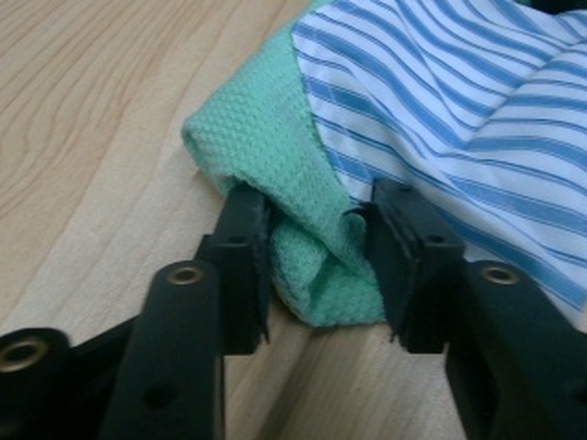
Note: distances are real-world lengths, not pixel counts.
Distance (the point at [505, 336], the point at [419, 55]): 4 in
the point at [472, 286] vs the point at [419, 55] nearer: The point at [472, 286]
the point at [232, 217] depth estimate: 3 in
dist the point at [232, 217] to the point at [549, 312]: 2 in
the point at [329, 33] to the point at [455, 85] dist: 2 in
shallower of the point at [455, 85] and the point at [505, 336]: The point at [505, 336]
